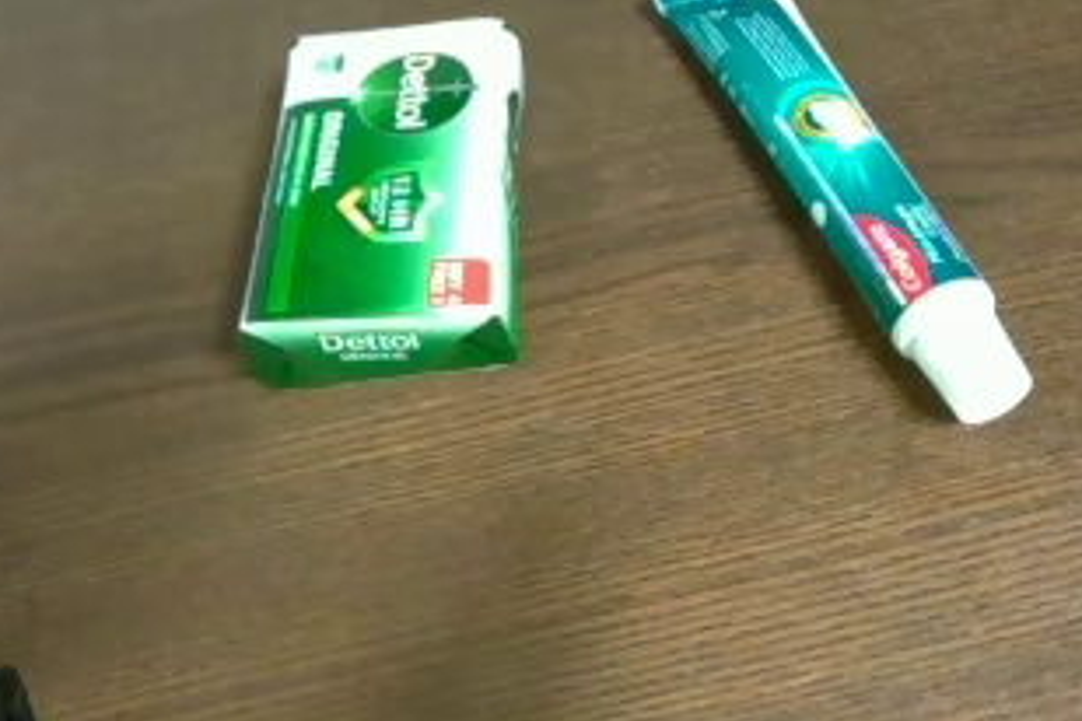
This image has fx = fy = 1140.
If a vertical line is drawn on the image halfway between the toothpaste tube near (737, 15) and the green packet near (386, 218), is the green packet near (386, 218) to its left or right? Answer in JSON.
=> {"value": "left"}
With a horizontal ruler's zero at the left edge of the photo, which has the smaller reading, the green packet near (386, 218) or the toothpaste tube? Answer in JSON.
=> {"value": "the green packet"}
